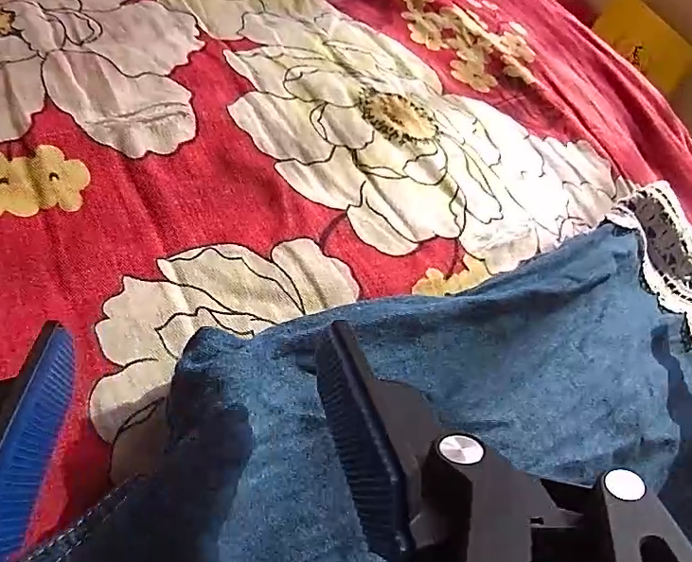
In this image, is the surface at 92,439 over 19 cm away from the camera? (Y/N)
N
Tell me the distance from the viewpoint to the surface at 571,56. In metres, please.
About 0.411 m.
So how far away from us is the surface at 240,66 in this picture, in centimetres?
The surface at 240,66 sits about 24.8 cm away.
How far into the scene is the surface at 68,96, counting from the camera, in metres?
The camera is 0.196 m from the surface at 68,96.
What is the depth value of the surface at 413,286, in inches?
It's roughly 8.5 in from the lens.
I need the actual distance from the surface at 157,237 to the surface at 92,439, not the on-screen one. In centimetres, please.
Around 7.2 cm.
